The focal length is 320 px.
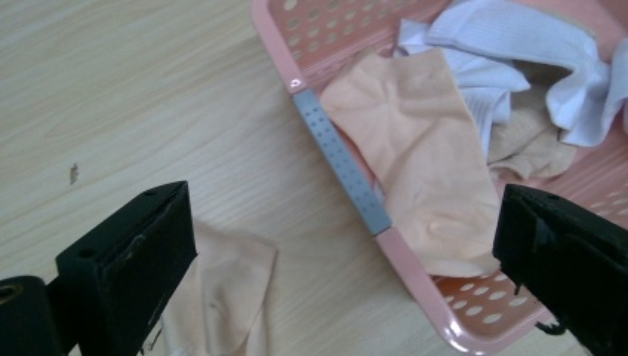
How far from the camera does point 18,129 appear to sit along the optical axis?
9.77 inches

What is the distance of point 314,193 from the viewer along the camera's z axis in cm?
23.7

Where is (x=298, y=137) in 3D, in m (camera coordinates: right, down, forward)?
(-0.012, -0.032, 0.248)

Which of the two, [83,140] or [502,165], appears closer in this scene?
[502,165]

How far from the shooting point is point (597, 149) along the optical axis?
0.792 ft

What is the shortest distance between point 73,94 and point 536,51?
342 millimetres

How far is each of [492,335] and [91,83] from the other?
0.318 metres

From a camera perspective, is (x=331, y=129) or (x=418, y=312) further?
(x=418, y=312)

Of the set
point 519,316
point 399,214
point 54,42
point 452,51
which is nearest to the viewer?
point 519,316

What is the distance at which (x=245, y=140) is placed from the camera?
247mm

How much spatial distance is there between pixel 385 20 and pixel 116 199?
0.809 ft

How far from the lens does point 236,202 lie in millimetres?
235

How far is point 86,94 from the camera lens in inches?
10.06

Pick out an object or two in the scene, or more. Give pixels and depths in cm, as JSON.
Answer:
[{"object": "peach sock", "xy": [415, 156], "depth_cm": 21.8}]

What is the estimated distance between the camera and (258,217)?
0.233 metres

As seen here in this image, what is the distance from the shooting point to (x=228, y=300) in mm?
219

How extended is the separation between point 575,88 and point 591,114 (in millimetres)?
34

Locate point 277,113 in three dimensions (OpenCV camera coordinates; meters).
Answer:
(-0.029, -0.051, 0.252)
